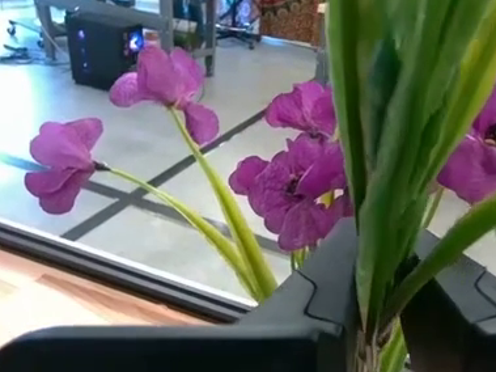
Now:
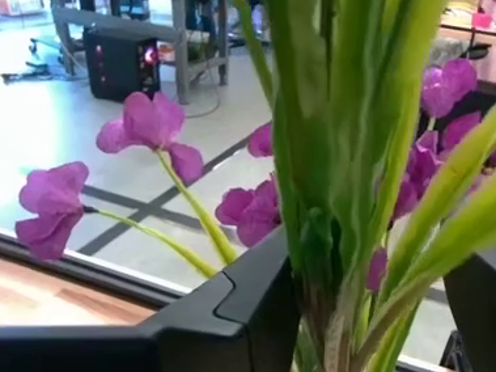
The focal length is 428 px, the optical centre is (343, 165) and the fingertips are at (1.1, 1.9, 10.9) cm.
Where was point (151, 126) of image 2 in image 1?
[166, 81]
